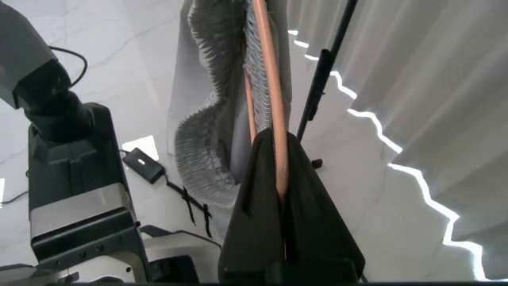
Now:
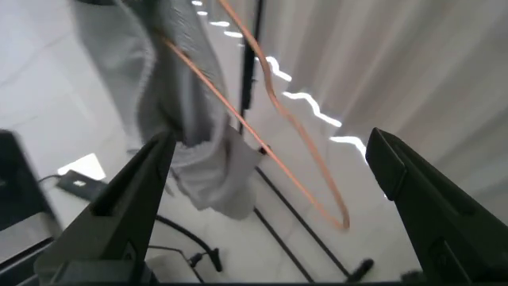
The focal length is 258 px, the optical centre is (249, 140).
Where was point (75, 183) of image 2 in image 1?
[138, 160]
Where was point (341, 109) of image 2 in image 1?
[407, 135]
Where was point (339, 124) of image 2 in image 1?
[400, 151]
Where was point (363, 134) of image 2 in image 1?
[426, 167]
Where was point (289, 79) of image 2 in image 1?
[354, 96]
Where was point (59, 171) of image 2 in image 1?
[123, 146]
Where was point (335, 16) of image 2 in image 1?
[419, 37]
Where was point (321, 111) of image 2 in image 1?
[384, 134]
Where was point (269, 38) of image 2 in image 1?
[340, 51]
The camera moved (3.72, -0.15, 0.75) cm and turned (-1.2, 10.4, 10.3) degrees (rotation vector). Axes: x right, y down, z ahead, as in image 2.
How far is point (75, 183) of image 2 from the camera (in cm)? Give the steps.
Match in image 1: (138, 160)
Lens distortion: small
Corrected for the turn = (138, 160) rotated by (1.2, -10.4, -10.3) degrees = (83, 182)
Shift in x = 83 - 75 = 8 px, too small to triangulate
Depth ~ 111.1 cm
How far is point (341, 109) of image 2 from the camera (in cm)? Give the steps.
Match in image 1: (407, 135)
Lens distortion: small
Corrected for the turn = (407, 135) rotated by (1.2, -10.4, -10.3) degrees = (345, 108)
Shift in x = 345 - 341 = 4 px, too small to triangulate
Depth ~ 140.5 cm
